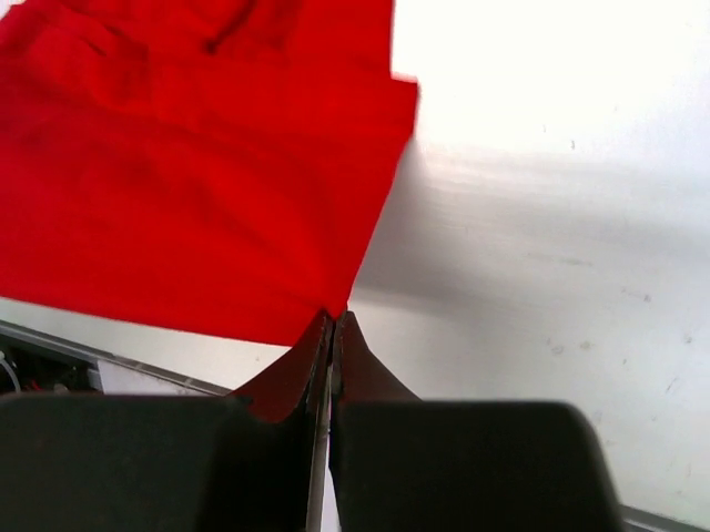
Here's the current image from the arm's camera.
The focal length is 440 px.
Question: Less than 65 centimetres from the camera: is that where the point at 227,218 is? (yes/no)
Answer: yes

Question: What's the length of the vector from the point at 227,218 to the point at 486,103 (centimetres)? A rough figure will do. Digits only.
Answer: 16

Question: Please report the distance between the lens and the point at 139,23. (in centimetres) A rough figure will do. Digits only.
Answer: 27

